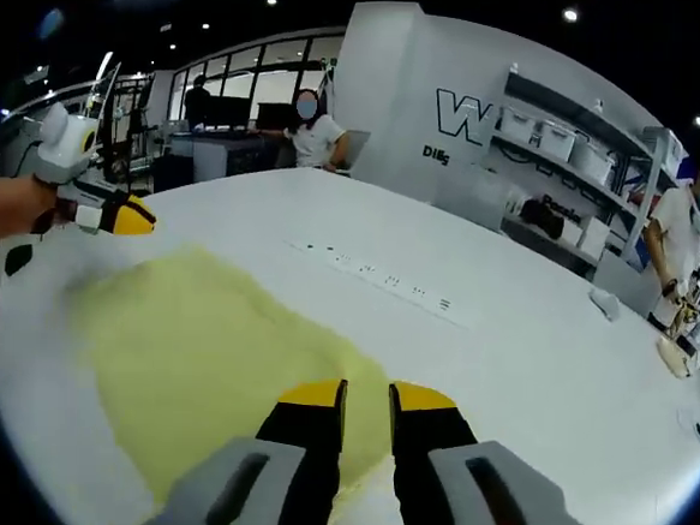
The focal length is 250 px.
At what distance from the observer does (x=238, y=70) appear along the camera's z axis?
6.748 ft

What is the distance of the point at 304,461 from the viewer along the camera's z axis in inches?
2.10

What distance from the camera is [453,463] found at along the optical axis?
48 mm

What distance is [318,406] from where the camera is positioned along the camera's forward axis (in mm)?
83

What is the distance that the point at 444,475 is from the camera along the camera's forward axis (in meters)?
0.044

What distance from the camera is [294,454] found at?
54mm

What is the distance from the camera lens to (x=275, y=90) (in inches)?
82.17

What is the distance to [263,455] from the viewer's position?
0.053 m
